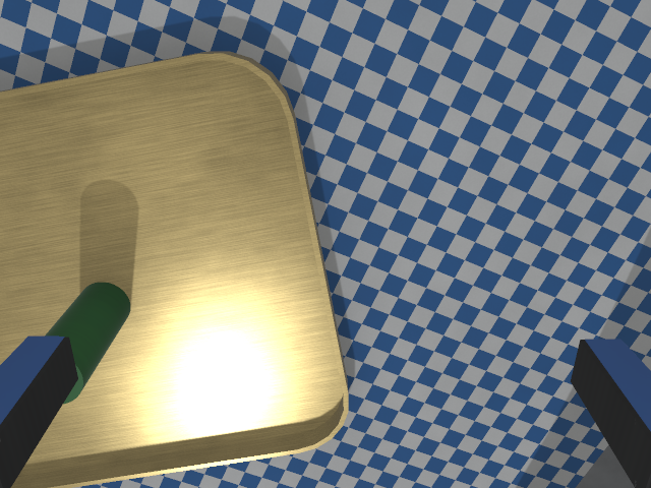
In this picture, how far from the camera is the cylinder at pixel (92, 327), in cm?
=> 26.1 cm
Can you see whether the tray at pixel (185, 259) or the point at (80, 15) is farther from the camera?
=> The tray at pixel (185, 259)
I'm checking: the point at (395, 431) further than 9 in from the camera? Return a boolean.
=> True
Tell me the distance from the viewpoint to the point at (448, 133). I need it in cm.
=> 27.4 cm
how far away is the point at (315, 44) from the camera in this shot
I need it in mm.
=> 258 mm
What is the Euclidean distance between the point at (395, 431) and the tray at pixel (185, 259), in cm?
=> 16.2 cm
